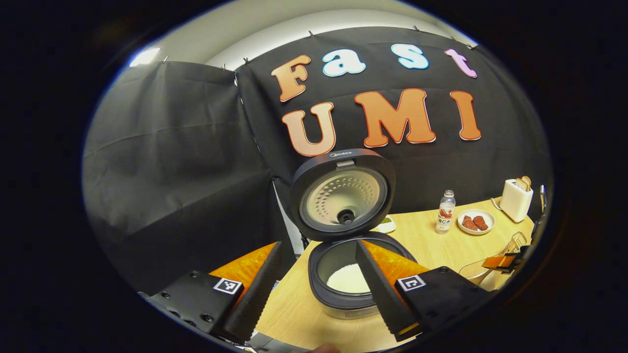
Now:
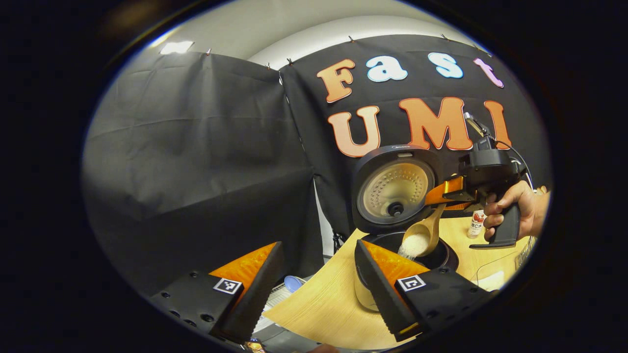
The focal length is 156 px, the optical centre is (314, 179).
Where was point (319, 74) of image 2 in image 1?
[273, 72]
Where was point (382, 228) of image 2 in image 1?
[335, 235]
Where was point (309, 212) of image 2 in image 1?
[272, 216]
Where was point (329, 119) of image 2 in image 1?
[283, 119]
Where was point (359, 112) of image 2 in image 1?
[313, 109]
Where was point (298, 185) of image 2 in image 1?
[256, 189]
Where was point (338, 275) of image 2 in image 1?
[302, 282]
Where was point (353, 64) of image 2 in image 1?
[309, 60]
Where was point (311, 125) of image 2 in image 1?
[266, 125]
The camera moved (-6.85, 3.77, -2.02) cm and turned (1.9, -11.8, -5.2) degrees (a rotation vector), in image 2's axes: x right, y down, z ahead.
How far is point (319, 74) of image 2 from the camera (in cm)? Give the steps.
In image 1: (273, 72)
Lens distortion: too large to triangulate
Depth ~ 86.7 cm
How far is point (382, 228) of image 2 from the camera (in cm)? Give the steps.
In image 1: (335, 235)
Lens distortion: too large to triangulate
Depth ~ 36.4 cm
